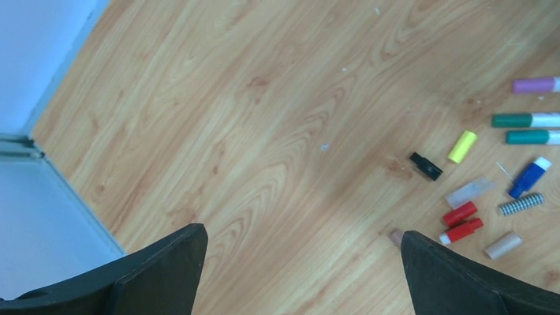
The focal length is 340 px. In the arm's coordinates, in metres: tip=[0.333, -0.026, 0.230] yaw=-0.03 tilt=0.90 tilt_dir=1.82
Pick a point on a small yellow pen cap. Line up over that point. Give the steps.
Small yellow pen cap: pixel (468, 138)
Where the gripper would land: (372, 208)
Gap right in the image ≈ 0.088 m
Gap up in the image ≈ 0.069 m
Image right, in the arm's axes = (cos(yaw), sin(yaw)) = (cos(-0.03), sin(-0.03)) = (1.000, -0.030)
Image up, in the arm's axes = (-sin(yaw), cos(yaw)) = (0.030, 1.000)
Move = gap right * image right + gap up * image up = 0.088 * (1.000, -0.030) + 0.069 * (0.030, 1.000) = (0.090, 0.066) m
New position = tip + move = (0.333, -0.026) + (0.090, 0.066) = (0.423, 0.040) m
Distance to move = sqrt(0.090^2 + 0.066^2) = 0.112 m
Lined up to begin with (within 0.02 m)? 0.112 >= 0.02, so no
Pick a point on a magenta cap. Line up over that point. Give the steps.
Magenta cap: pixel (537, 84)
Where the gripper would land: (372, 208)
Gap right in the image ≈ 0.145 m
Gap up in the image ≈ 0.116 m
Image right, in the arm's axes = (cos(yaw), sin(yaw)) = (cos(-0.03), sin(-0.03)) = (1.000, -0.030)
Image up, in the arm's axes = (-sin(yaw), cos(yaw)) = (0.030, 1.000)
Move = gap right * image right + gap up * image up = 0.145 * (1.000, -0.030) + 0.116 * (0.030, 1.000) = (0.148, 0.112) m
New position = tip + move = (0.333, -0.026) + (0.148, 0.112) = (0.481, 0.086) m
Distance to move = sqrt(0.148^2 + 0.112^2) = 0.186 m
Lined up to begin with (within 0.02 m)? 0.186 >= 0.02, so no
